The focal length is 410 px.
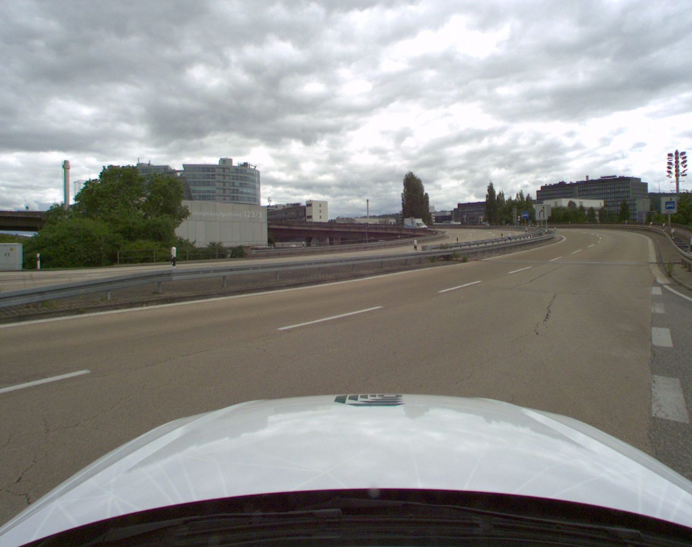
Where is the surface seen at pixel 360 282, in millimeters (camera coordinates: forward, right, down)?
(14433, 548, 270)

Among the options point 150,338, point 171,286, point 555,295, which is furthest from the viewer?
point 171,286

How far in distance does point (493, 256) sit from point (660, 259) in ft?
27.9

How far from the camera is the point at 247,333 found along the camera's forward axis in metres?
6.87

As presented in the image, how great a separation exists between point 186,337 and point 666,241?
3433 centimetres

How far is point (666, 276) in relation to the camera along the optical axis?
45.2 ft

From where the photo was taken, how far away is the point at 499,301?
9975 millimetres

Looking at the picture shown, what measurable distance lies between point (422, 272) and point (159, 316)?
36.4ft

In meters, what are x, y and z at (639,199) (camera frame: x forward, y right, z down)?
(49.00, 36.25, -9.03)

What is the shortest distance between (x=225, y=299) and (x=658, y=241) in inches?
1310

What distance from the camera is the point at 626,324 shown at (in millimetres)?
7215

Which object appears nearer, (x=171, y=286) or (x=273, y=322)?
(x=273, y=322)

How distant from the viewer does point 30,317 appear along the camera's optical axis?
8.45 metres

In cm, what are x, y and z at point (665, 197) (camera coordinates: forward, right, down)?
(3768, 3041, -716)

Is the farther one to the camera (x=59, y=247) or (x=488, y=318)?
(x=59, y=247)

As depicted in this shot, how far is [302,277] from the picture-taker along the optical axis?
48.6ft

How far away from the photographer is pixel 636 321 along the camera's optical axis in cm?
738

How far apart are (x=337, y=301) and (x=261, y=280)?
171 inches

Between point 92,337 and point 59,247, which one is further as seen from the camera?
point 59,247

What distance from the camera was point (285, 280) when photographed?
544 inches

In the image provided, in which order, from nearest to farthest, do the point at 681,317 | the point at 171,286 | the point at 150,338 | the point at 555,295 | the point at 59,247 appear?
the point at 150,338
the point at 681,317
the point at 555,295
the point at 171,286
the point at 59,247

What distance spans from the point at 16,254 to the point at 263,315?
95.6 ft

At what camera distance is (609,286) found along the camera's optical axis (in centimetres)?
1195
